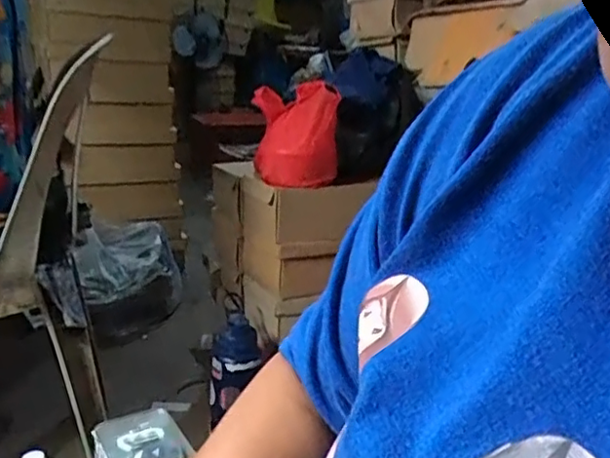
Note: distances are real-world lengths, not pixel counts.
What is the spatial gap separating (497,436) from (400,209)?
105 millimetres

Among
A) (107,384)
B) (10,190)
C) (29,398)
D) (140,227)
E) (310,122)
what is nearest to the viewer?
(10,190)

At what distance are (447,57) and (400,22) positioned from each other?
0.202 meters

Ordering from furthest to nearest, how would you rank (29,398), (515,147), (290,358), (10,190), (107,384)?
(107,384)
(29,398)
(10,190)
(290,358)
(515,147)

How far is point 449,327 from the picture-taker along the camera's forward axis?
20.3cm

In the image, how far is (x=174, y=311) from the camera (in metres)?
1.719

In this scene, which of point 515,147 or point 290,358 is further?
point 290,358

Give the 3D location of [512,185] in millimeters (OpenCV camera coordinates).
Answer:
(69, -15, 208)

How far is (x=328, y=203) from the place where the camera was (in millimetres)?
1149

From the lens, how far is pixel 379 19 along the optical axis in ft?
4.503

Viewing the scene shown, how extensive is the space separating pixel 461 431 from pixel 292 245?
0.948 metres

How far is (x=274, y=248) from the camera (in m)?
1.120

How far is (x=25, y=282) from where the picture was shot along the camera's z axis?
0.941m

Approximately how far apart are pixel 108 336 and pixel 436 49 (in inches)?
40.62

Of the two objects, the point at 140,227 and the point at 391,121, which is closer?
the point at 391,121

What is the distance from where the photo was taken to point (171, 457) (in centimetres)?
82.7

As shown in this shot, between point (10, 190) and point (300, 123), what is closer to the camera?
point (10, 190)

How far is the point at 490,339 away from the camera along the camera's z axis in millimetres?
189

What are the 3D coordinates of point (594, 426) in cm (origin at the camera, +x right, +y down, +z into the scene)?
(7.1, 4.9, 15.3)

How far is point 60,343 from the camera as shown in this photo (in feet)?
3.309

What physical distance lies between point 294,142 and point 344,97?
0.401 feet

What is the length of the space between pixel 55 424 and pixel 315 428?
114.3 cm

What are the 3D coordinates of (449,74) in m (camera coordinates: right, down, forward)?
(0.246, -0.263, 1.056)
